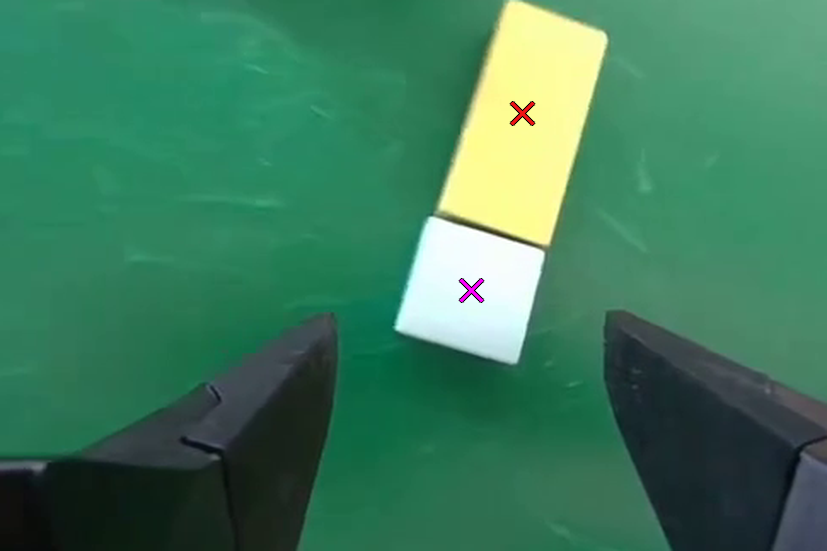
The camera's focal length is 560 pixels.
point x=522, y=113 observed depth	14.9 cm
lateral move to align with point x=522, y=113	right 1.4 cm
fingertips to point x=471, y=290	3.3 cm
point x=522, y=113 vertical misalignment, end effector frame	up 3.7 cm
